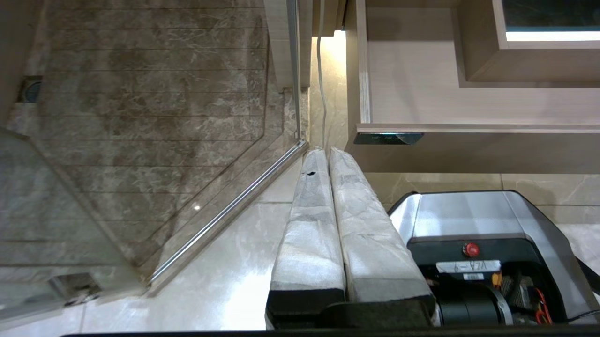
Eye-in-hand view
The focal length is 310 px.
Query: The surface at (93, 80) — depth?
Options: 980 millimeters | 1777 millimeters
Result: 980 millimeters
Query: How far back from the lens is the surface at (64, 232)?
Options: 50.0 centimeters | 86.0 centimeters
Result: 86.0 centimeters
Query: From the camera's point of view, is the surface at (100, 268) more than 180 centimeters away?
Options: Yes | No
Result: No
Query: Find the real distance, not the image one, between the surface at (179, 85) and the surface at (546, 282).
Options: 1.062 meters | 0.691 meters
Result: 1.062 meters
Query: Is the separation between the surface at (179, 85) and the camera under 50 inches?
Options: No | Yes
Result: Yes
